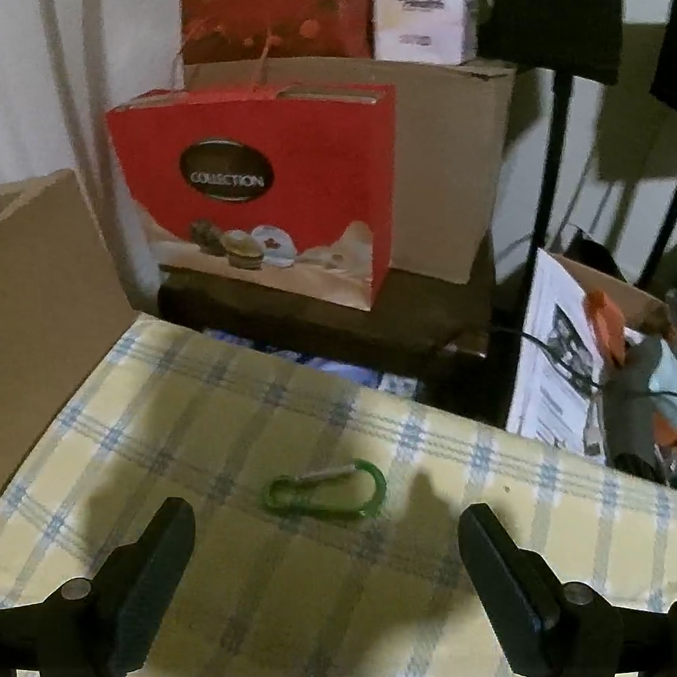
Input: The cardboard box at (450, 113) and the green clip: which one is nearer to the camera?
Output: green clip
Input: For a two-finger grasp, how wide is the green clip? Report lengths in cm. Digits only.
Output: 1.8
Input: Work out how long the green clip is. Report lengths in cm. Digits only.
Output: 4.5
